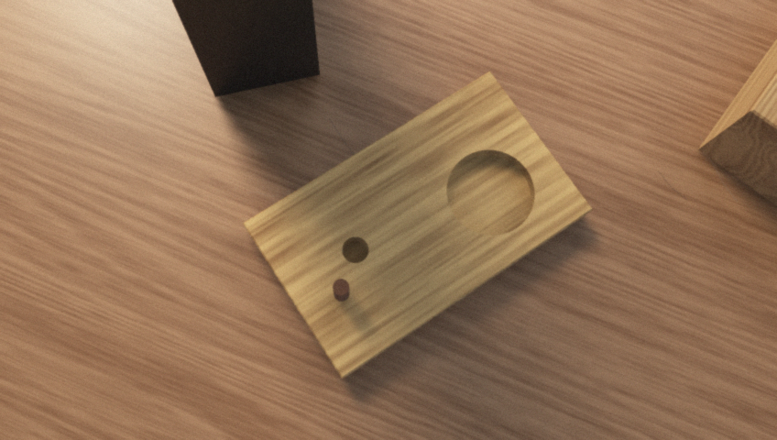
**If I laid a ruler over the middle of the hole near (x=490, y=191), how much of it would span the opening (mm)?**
36 mm.

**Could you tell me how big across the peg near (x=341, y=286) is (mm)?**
6 mm.

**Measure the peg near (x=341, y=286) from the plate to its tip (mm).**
17 mm.

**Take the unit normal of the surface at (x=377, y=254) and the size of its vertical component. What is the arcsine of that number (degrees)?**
90 deg.

